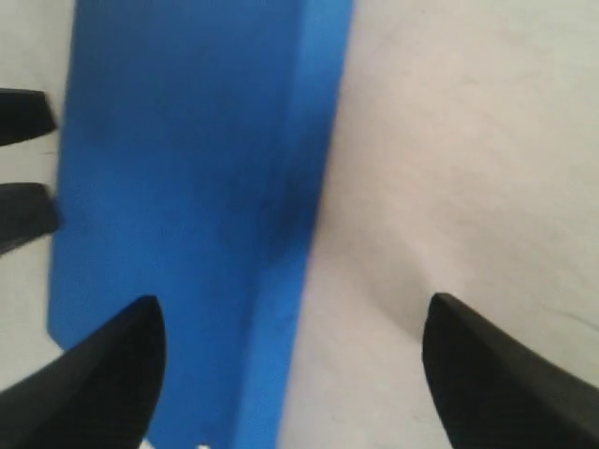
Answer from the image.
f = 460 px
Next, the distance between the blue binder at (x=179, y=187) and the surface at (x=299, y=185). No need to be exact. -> Approximately 5cm.
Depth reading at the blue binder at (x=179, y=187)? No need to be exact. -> Approximately 18cm.
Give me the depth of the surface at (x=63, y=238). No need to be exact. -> Approximately 24cm.
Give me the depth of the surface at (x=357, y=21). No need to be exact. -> Approximately 14cm.
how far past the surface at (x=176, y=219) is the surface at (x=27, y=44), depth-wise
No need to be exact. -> Approximately 9cm.
